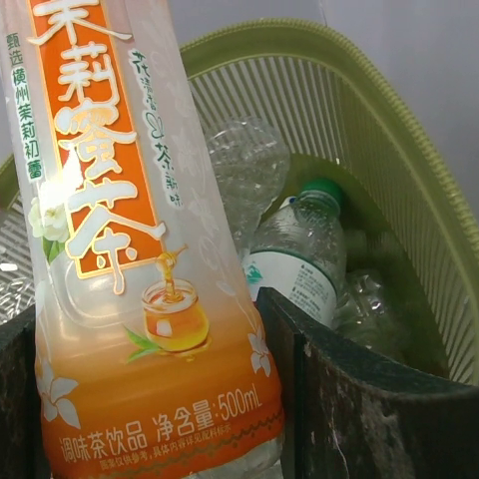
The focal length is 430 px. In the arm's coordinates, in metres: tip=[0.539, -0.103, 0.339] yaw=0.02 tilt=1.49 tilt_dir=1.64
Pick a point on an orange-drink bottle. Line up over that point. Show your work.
Orange-drink bottle: at (157, 379)
Where the gripper would land: (166, 295)
Gap right in the image ≈ 0.021 m, after correcting for the viewing angle (in raw pixels, the point is left of the landing spot)
Gap up in the image ≈ -0.042 m
Image right, in the arm's axes = (cos(yaw), sin(yaw)) = (cos(0.02), sin(0.02)) = (1.000, 0.020)
Image up, in the arm's axes = (-sin(yaw), cos(yaw)) = (-0.020, 1.000)
Move = gap right × image right + gap up × image up = 0.021 × (1.000, 0.020) + (-0.042) × (-0.020, 1.000) = (0.022, -0.042) m
Goal = tip + move = (0.539, -0.103) + (0.022, -0.042) = (0.561, -0.145) m
Length of the move = √(0.022² + (-0.042)²) = 0.047 m
Lined up to begin with (within 0.02 m)? 0.047 ≥ 0.02, so no
